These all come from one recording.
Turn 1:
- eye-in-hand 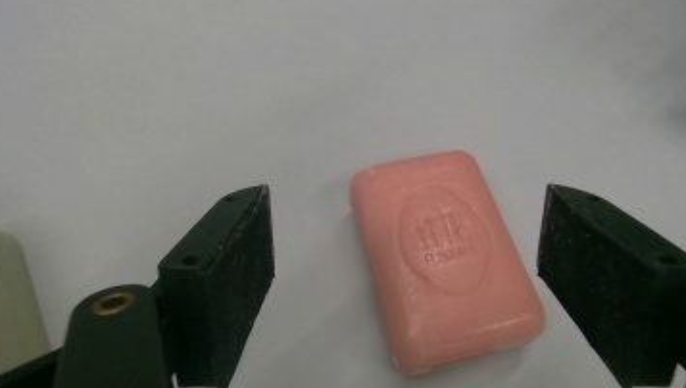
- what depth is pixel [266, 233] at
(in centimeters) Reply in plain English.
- 9.5 cm from the camera.
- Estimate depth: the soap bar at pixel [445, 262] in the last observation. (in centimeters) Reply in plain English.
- Roughly 14.2 cm from the viewpoint.
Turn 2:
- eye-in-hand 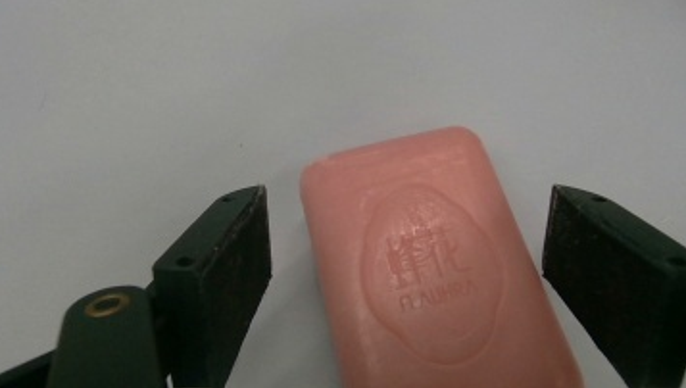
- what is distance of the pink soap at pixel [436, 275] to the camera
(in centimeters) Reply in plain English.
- Around 9.7 cm.
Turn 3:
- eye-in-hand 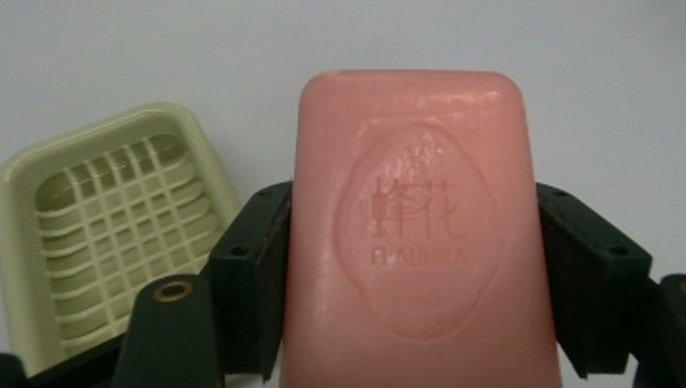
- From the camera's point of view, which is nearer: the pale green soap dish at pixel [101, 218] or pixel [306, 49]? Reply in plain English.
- Closer: the pale green soap dish at pixel [101, 218]
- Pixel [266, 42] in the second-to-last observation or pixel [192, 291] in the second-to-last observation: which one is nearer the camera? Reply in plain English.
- Pixel [192, 291] in the second-to-last observation, I think.
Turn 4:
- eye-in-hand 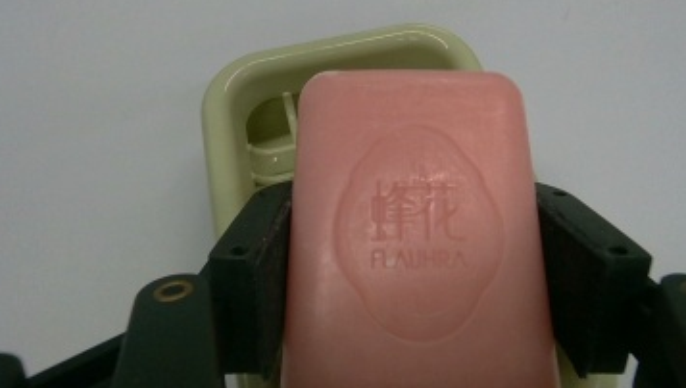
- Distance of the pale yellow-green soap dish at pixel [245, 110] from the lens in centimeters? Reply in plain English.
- Estimated at 13.1 cm.
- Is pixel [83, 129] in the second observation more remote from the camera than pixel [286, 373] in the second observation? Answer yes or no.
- yes
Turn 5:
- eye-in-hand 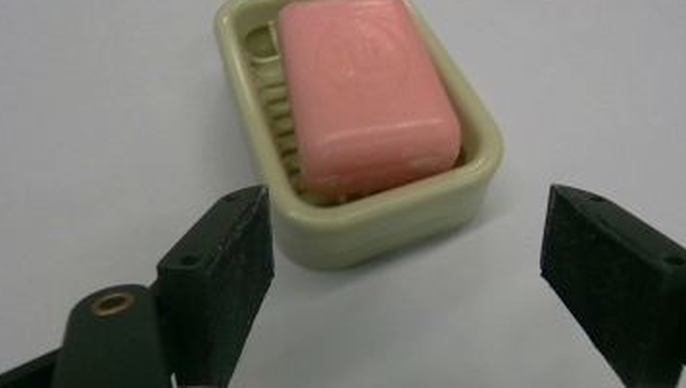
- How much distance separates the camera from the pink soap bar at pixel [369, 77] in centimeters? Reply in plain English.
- It's about 13.9 cm away.
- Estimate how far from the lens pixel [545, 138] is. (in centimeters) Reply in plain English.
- Estimated at 18.5 cm.
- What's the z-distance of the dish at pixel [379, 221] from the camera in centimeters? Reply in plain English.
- 13.5 cm from the camera.
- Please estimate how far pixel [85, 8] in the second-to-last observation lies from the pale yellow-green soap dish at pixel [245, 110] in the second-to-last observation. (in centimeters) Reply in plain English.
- Estimated: 11.0 cm.
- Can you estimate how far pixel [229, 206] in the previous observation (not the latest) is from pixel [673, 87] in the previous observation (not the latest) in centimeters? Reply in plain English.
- They're about 17.5 cm apart.
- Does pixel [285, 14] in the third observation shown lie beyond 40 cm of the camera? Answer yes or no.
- no
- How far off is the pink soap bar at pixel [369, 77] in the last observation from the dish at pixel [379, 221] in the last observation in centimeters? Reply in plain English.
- Around 4.8 cm.
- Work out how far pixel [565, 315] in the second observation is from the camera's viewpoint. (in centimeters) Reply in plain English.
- I'd estimate 9.8 cm.
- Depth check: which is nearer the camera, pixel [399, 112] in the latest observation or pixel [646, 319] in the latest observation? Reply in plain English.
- Pixel [646, 319] in the latest observation, I think.
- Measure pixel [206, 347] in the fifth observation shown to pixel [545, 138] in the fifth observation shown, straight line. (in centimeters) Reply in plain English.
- Just about 16.9 cm.
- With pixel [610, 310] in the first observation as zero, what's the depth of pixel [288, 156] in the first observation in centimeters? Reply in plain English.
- Roughly 12.7 cm.
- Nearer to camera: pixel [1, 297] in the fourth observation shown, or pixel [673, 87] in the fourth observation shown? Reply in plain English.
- Pixel [1, 297] in the fourth observation shown is nearer the lens.
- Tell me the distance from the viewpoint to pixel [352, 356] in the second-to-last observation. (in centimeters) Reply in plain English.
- It's roughly 7.3 cm from the lens.
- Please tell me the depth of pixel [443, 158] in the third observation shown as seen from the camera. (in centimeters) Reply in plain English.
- Depth: 8.2 cm.
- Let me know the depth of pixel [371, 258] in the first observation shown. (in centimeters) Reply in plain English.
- It's about 15.1 cm away.
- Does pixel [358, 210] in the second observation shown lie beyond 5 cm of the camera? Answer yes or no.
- yes
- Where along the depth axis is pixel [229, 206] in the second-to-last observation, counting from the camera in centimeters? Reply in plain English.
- Depth: 10.6 cm.
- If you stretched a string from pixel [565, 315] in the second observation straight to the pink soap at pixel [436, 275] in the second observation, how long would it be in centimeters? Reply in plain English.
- Best guess: 3.3 cm.
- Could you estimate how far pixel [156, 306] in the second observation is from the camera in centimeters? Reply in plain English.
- Estimated at 7.0 cm.
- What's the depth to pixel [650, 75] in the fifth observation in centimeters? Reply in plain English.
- Roughly 20.5 cm.
